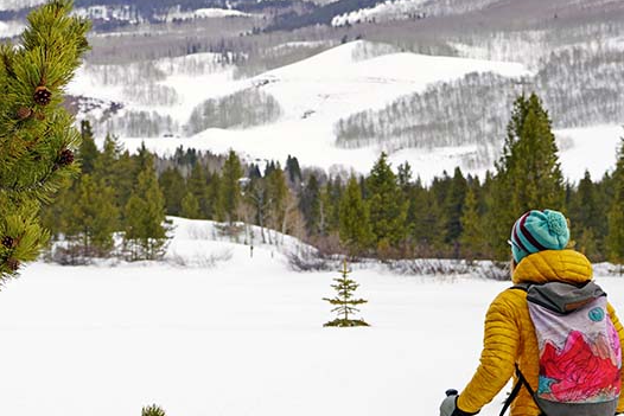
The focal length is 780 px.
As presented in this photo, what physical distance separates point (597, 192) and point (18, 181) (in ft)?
225

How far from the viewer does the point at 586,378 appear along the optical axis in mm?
3335

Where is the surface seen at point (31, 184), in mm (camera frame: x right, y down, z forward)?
(-807, -65, 2215)

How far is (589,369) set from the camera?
11.0ft

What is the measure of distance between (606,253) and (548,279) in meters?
47.7

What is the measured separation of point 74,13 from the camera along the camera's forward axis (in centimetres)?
230

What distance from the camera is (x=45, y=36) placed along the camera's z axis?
2.16 metres

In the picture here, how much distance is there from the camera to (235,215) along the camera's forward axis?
78.7 meters

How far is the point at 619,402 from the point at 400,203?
176ft

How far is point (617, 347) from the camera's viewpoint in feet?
11.5

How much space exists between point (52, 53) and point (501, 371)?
2.19 m

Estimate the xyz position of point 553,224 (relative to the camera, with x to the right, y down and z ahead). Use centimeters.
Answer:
(110, 9, 370)

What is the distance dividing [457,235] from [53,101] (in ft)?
215

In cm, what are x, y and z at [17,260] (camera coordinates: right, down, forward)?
(-83, 15, 214)

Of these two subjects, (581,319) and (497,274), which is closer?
(581,319)

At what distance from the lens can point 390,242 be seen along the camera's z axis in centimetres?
5652

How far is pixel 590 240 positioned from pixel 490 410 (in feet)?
151

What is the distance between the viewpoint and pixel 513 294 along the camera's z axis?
11.5 feet

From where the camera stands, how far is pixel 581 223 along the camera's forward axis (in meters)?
61.1
